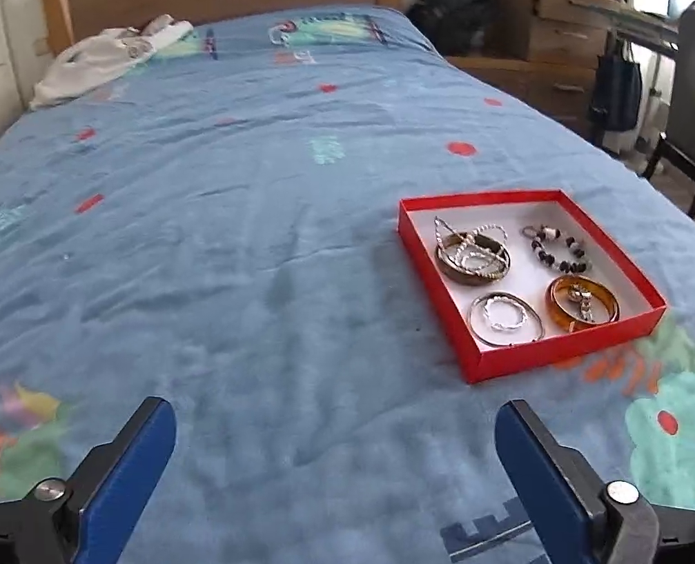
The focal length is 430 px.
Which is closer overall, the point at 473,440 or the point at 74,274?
the point at 473,440

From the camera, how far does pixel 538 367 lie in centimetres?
30.3

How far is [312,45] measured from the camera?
3.979 ft

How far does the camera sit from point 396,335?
33.3 centimetres

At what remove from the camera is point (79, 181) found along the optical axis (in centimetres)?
57.3

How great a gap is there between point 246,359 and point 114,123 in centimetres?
74.4

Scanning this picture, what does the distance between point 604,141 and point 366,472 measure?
6.945 feet

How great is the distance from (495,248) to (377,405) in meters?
0.217

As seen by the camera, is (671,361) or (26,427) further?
(671,361)

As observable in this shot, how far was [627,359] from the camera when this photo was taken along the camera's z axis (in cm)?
30.3

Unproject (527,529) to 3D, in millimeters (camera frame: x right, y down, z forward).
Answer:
(113, 152, 214)

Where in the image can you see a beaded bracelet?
[558, 249]

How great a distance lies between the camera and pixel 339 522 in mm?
229

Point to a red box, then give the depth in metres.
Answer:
(492, 363), 0.285 metres

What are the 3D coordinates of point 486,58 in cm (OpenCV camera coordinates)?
(58.5, -92.6, 152.9)

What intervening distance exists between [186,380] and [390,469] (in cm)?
16.9

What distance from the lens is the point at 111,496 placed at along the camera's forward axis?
69 mm

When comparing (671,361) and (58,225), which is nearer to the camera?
(671,361)

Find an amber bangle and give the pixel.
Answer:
(558, 306)

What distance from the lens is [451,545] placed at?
21.4 cm
